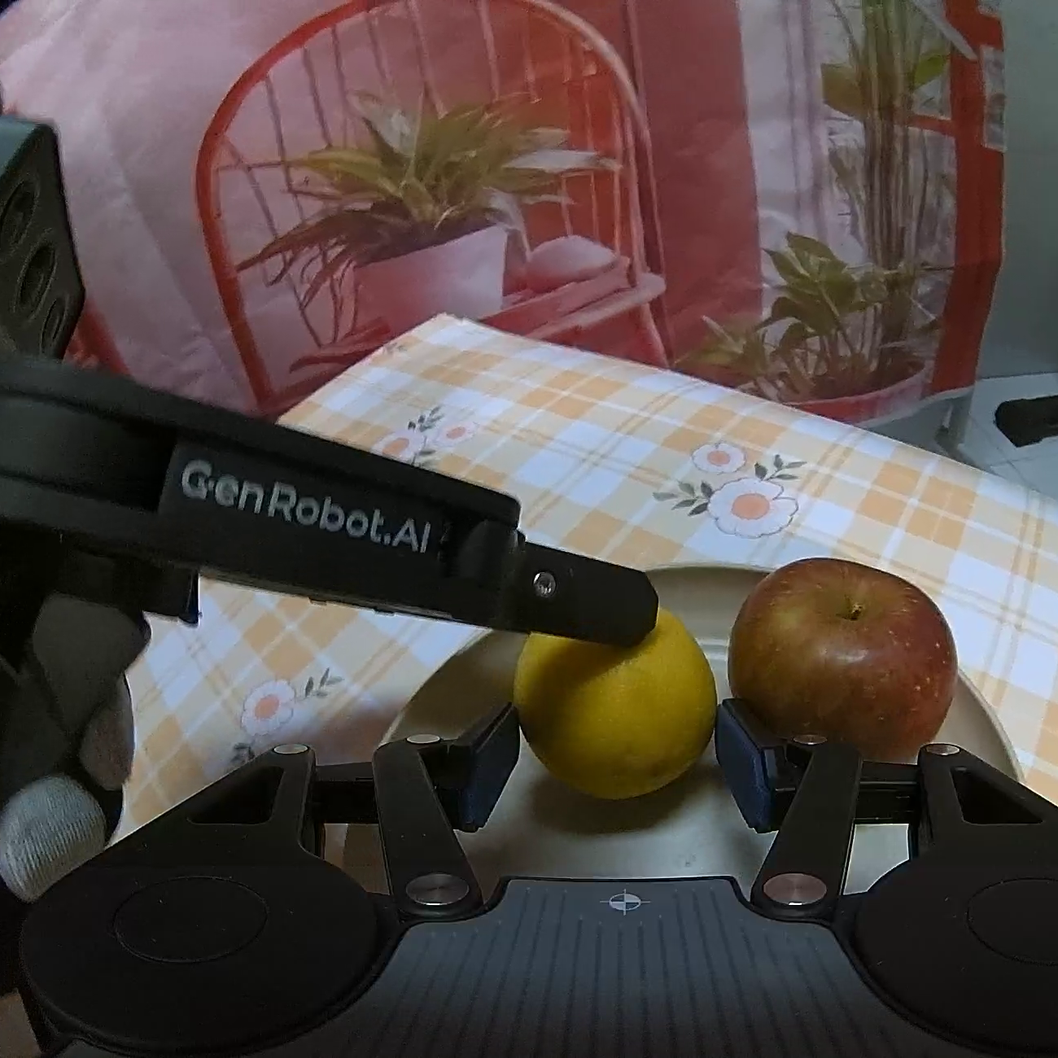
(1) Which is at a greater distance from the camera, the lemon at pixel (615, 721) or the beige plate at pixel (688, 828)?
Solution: the beige plate
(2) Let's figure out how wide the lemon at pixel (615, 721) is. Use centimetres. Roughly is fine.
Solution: ~5 cm
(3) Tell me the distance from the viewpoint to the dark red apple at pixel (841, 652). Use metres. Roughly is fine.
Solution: ~0.14 m
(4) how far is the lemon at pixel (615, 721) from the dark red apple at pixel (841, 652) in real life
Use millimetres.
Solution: ~60 mm
